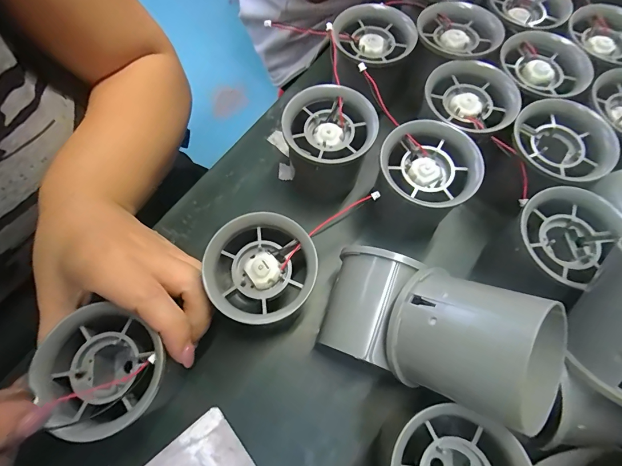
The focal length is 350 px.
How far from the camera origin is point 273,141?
26.3 centimetres

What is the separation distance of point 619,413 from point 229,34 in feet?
5.040

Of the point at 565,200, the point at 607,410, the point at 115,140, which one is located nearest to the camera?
the point at 607,410

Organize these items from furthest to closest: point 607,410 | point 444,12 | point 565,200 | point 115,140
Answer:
point 444,12, point 115,140, point 565,200, point 607,410

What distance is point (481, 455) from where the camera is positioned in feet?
0.494

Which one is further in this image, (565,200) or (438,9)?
(438,9)

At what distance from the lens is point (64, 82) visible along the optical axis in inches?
8.50

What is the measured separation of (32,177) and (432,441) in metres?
0.256

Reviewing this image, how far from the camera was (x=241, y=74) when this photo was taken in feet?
4.489

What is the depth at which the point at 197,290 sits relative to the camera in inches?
6.88

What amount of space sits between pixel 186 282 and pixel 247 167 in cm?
11.0

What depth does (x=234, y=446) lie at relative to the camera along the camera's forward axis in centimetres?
18.8

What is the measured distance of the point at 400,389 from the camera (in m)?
0.202

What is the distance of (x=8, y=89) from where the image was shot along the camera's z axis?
0.182m

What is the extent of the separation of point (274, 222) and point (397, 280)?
0.228 ft

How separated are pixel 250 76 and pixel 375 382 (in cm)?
138.1

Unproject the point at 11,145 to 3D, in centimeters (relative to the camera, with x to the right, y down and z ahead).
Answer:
(-16.6, -4.8, 19.0)

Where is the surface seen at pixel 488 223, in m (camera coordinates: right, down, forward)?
(0.124, -0.007, 0.249)

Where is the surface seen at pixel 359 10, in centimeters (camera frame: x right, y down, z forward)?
(3.4, -15.8, 24.6)

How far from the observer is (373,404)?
7.96 inches

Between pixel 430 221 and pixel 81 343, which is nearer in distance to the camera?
pixel 81 343

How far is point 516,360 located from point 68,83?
283mm

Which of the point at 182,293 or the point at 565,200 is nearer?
the point at 182,293
